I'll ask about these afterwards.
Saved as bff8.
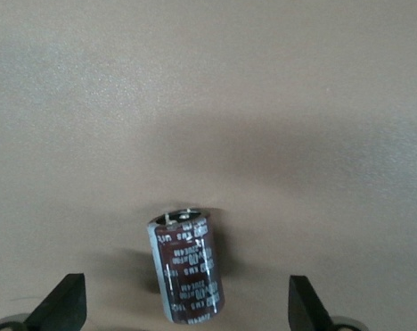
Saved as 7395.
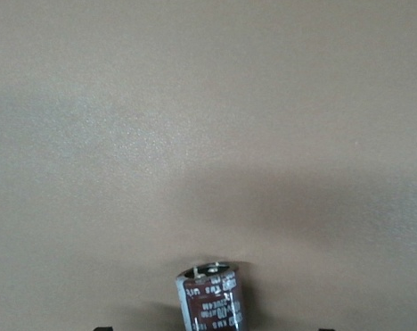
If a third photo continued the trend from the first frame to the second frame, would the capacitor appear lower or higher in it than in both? lower
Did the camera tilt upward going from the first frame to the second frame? yes
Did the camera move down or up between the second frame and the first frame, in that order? down
